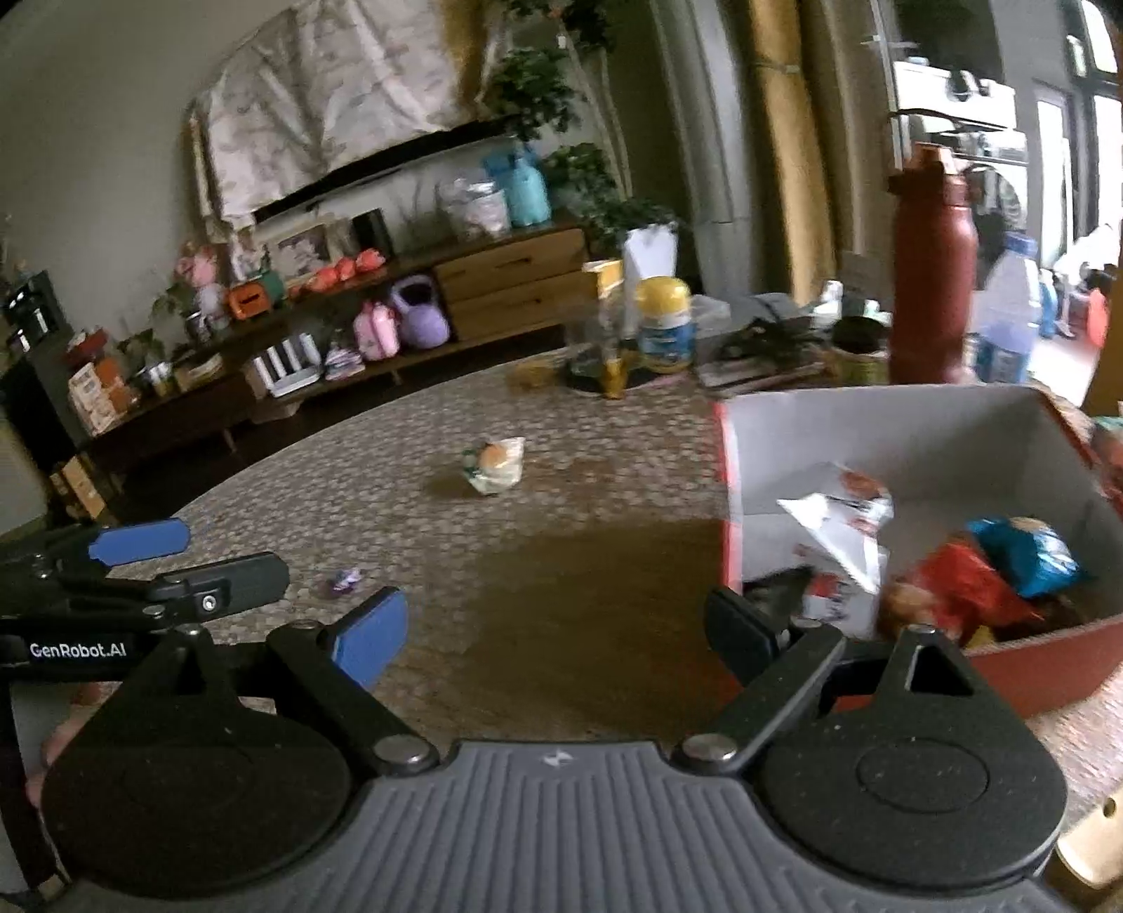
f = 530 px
- Could a parallel gripper set to 3 centimetres close around the loose wrapped snack at (x=495, y=464)?
(A) Yes (B) No
- B
- Which sits further from the lens, the loose wrapped snack at (x=495, y=464) or the red snack box at (x=913, y=436)?
(A) the red snack box (B) the loose wrapped snack
- B
- How far from the camera would you say the low wooden sideboard at (x=516, y=278) is?
(A) 164.6 centimetres (B) 32.4 centimetres (C) 95.8 centimetres (D) 55.7 centimetres
- A
- Estimate the real-world distance between the pale draped sheet at (x=330, y=92) and the red snack box at (x=913, y=436).
(A) 193.7 centimetres (B) 106.1 centimetres (C) 353.9 centimetres
- A
